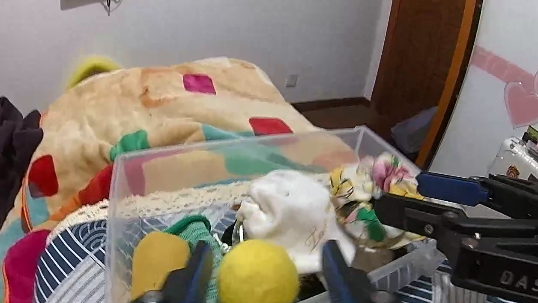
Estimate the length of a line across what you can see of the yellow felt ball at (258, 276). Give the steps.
Physical size ≈ 4.4 cm
Edge pixels: (217, 288), (295, 266)
Size in the image = √((295 - 217)² + (288 - 266)²) = 81 px
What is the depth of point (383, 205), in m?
0.15
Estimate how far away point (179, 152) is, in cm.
20.9
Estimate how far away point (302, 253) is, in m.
0.17
